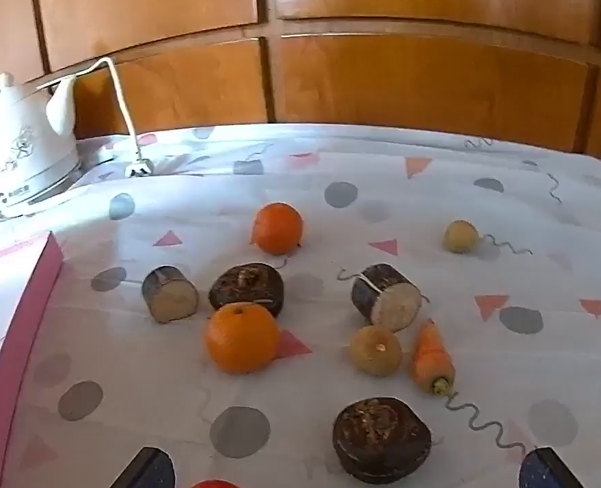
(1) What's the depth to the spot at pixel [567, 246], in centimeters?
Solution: I'd say 29.5 centimeters.
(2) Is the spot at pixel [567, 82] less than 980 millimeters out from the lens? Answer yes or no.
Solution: yes
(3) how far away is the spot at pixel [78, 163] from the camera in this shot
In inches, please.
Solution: 21.9 inches or so.
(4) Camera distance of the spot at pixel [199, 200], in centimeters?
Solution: Maybe 40.1 centimeters.
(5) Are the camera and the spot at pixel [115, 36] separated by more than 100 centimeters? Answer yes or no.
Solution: no
